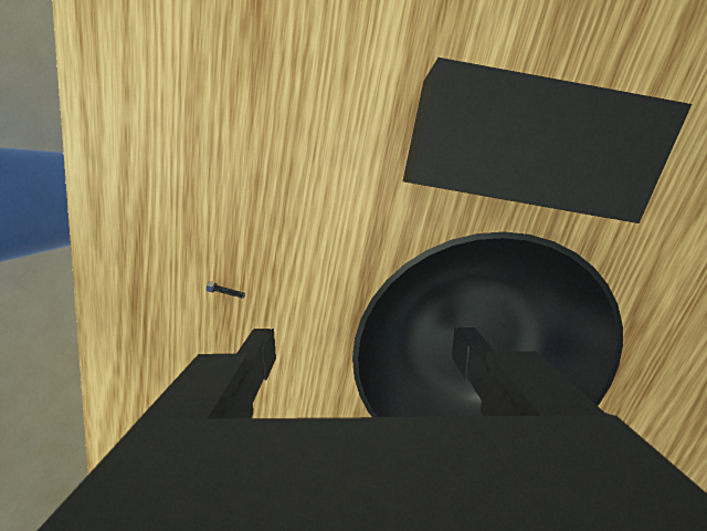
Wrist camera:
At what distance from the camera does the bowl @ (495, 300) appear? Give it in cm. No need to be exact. 18
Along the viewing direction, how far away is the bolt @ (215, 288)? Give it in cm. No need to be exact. 18
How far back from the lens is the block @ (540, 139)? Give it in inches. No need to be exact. 5
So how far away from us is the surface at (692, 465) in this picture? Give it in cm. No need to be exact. 21
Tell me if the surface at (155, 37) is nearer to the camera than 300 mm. yes
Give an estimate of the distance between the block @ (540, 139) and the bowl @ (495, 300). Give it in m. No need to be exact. 0.09
